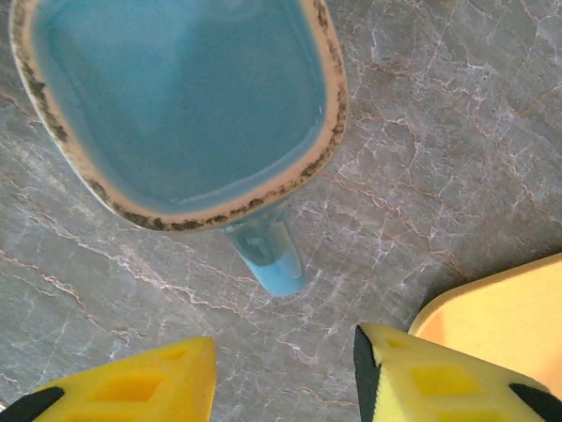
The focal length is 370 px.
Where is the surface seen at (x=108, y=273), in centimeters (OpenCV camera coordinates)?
(-8.1, 2.9, 17.3)

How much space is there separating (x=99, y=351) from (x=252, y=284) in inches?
3.28

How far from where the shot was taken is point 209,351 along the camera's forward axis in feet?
0.29

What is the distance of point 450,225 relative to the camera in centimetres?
19.6

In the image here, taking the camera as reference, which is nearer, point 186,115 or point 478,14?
point 186,115

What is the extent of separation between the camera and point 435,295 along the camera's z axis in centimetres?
20.7

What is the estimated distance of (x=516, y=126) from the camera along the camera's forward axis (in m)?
0.19

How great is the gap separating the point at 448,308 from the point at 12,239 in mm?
222

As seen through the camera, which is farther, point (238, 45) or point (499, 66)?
point (499, 66)

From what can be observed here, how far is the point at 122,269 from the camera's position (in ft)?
0.57

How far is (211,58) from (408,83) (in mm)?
135

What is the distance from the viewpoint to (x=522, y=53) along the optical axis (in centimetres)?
17.6

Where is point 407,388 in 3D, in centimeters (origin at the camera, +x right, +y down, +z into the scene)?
(2.2, 3.1, 6.3)

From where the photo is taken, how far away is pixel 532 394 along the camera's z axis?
2.36 inches

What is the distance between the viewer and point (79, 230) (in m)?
0.17

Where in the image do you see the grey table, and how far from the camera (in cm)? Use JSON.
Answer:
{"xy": [472, 124], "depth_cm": 18.2}

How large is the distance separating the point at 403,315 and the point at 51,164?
0.628 ft

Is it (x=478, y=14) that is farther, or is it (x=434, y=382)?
(x=478, y=14)
